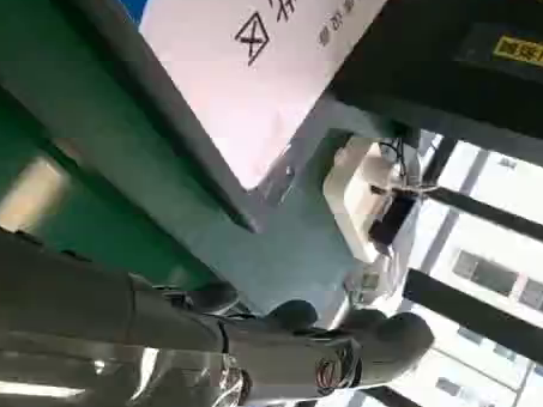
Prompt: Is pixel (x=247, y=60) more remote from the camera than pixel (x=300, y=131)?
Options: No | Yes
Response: No

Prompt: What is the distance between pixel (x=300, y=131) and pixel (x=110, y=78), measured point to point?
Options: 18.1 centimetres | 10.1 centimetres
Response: 18.1 centimetres

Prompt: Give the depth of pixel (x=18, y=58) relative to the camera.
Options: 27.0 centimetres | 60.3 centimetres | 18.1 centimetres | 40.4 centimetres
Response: 27.0 centimetres

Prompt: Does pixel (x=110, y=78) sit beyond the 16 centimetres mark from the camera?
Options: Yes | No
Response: Yes

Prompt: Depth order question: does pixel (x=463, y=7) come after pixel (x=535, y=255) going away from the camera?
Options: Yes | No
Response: No

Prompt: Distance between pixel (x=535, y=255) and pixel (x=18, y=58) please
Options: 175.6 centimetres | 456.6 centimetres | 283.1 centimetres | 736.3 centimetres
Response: 283.1 centimetres

